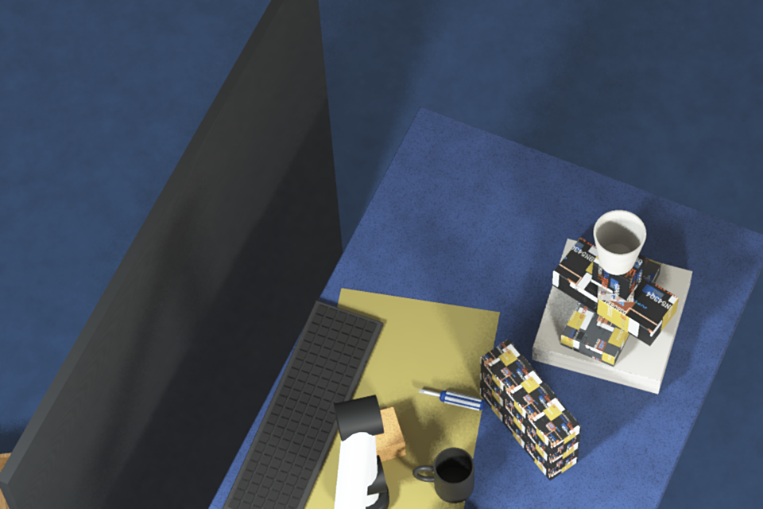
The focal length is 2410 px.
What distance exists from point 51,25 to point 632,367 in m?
2.00

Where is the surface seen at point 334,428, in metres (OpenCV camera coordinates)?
(-0.083, 0.303, 4.210)

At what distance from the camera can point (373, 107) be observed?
5.49 m

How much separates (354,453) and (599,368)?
61.4 centimetres

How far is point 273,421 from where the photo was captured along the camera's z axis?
4.22 meters

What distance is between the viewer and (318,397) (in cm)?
423.9

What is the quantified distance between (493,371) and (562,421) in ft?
0.49

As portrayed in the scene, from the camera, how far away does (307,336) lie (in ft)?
14.08

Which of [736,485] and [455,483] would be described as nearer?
[455,483]

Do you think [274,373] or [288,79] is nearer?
[288,79]

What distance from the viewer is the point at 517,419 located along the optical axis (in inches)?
162.41

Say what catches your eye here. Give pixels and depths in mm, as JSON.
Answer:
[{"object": "cup", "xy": [618, 240], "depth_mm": 4094}, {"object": "screwdriver", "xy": [457, 399], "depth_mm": 4221}]

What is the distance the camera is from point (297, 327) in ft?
16.78

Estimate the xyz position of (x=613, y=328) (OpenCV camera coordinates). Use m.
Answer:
(0.404, 0.130, 4.198)

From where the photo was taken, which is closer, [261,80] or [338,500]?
[338,500]

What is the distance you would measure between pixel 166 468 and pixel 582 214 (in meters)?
0.93

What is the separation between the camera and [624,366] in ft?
13.80

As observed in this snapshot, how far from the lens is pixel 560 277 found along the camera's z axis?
4194 millimetres
